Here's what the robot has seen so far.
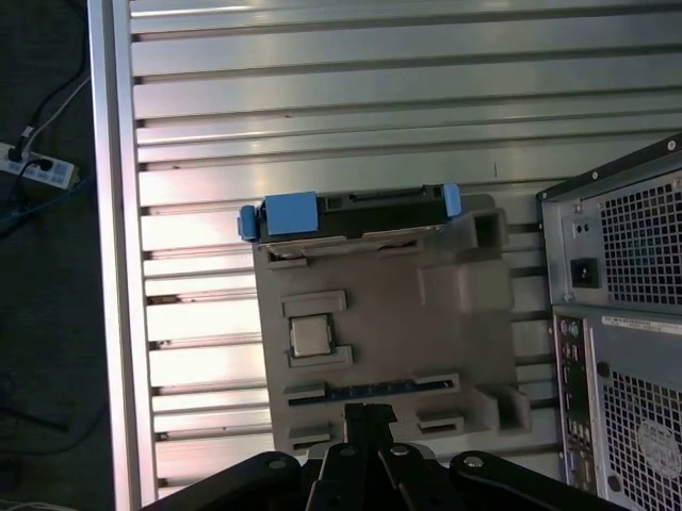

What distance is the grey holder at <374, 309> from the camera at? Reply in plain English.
It's roughly 367 millimetres from the lens.
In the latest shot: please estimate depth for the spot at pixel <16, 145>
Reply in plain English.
Somewhere near 1191 millimetres.
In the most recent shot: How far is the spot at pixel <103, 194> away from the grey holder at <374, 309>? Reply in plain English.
About 261 millimetres apart.
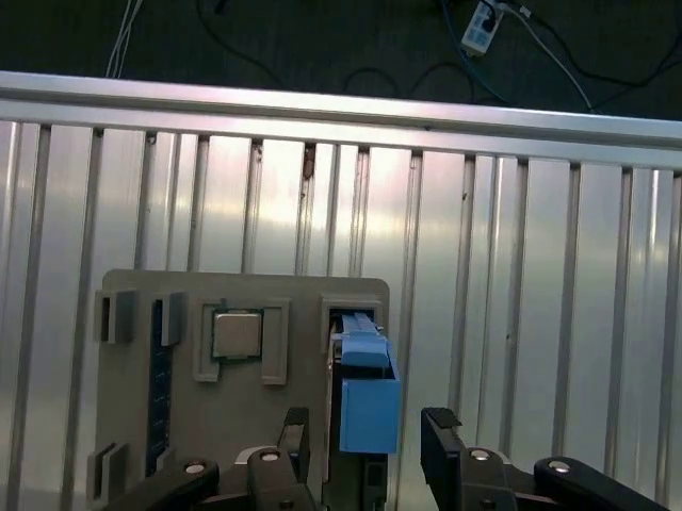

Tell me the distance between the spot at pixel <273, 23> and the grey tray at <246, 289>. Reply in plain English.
Looks like 1105 millimetres.
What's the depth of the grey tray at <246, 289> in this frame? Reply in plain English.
Roughly 303 millimetres.
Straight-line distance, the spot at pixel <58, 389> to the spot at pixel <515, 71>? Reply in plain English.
Just about 1270 millimetres.
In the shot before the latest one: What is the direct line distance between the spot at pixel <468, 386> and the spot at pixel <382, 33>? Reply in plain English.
It comes to 329 millimetres.
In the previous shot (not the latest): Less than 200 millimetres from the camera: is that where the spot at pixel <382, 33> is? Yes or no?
no
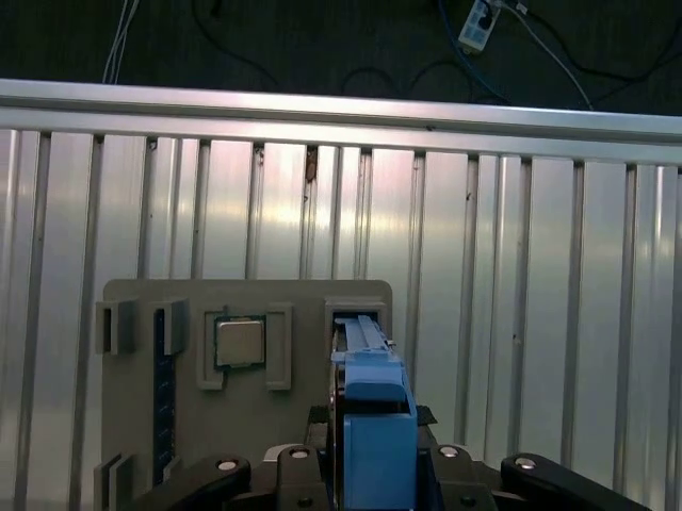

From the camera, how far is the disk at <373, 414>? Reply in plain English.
The camera is 125 millimetres from the disk at <373, 414>.
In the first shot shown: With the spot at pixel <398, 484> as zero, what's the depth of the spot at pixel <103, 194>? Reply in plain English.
Something like 275 millimetres.
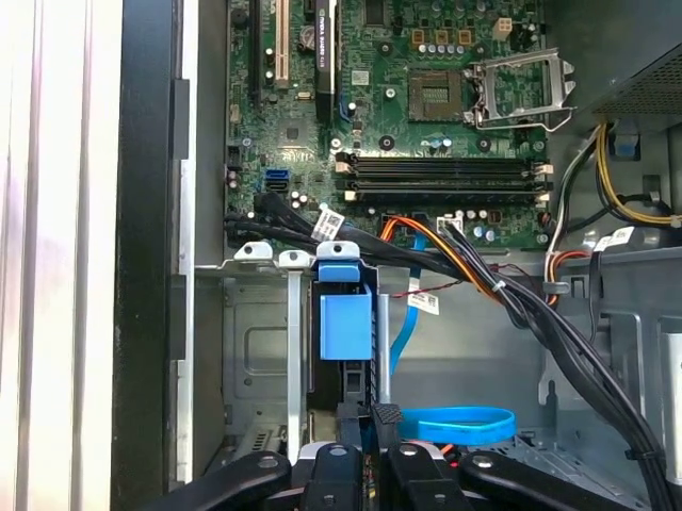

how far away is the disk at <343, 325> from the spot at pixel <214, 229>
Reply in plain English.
Straight line: 144 millimetres.
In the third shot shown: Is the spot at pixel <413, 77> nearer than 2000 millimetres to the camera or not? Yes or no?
yes
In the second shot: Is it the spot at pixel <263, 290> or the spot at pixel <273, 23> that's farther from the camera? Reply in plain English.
My answer is the spot at pixel <273, 23>.
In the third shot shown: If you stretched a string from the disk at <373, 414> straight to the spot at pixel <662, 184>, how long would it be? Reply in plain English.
approx 316 millimetres
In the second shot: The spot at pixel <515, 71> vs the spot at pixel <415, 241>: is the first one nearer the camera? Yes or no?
no
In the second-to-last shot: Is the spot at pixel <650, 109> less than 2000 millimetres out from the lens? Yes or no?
yes
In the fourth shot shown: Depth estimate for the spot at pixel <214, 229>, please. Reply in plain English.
The camera is 279 millimetres from the spot at pixel <214, 229>.
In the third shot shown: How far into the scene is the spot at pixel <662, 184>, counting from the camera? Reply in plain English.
I'd estimate 313 millimetres.
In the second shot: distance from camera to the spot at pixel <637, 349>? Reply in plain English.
It's 312 millimetres away.
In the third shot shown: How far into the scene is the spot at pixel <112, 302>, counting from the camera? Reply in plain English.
The camera is 277 millimetres from the spot at pixel <112, 302>.
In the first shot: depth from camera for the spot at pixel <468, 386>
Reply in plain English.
Depth: 367 millimetres.
